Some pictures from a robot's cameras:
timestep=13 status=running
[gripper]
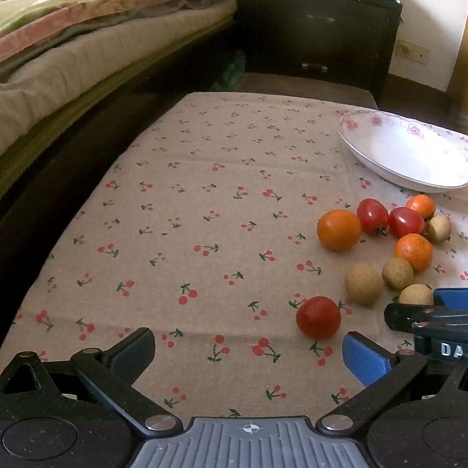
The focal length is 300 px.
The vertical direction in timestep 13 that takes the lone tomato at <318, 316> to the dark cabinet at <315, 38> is up.
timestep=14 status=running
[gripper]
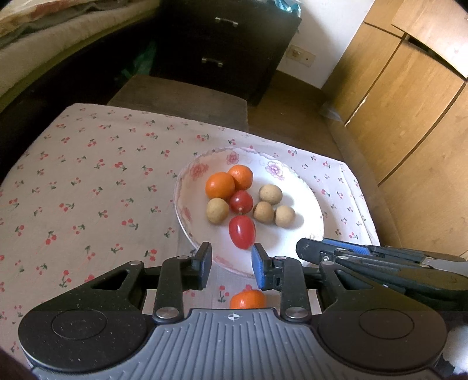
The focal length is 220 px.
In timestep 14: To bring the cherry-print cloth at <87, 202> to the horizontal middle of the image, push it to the right.
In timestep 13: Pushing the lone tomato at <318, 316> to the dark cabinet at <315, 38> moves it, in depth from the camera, farther
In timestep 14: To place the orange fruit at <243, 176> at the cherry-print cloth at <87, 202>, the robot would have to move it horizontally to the left in the image.
